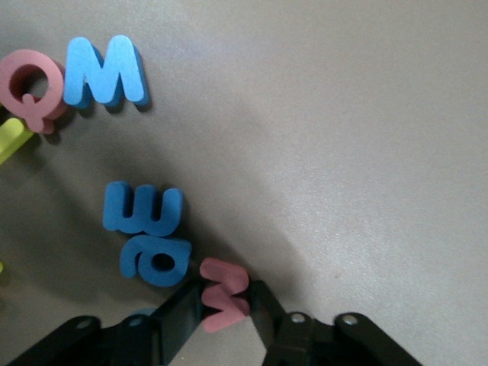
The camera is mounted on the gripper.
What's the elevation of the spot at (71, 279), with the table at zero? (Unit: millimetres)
About 0 mm.
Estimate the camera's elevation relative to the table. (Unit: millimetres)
About 151 mm.
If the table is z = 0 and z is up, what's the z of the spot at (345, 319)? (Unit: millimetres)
About 49 mm.
